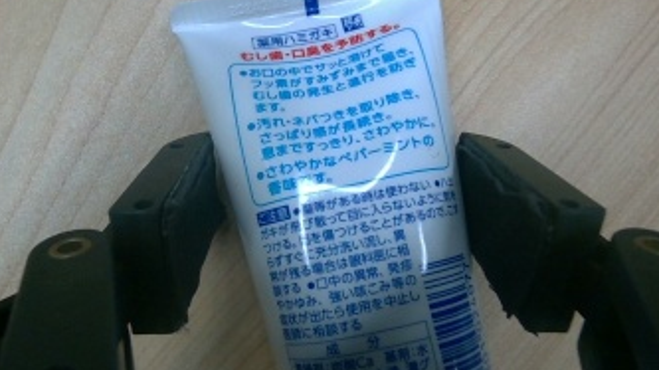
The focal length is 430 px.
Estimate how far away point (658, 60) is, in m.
0.106
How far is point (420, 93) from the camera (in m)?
0.087
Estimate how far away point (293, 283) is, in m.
0.079
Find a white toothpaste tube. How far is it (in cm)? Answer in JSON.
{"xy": [335, 137], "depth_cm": 8.1}
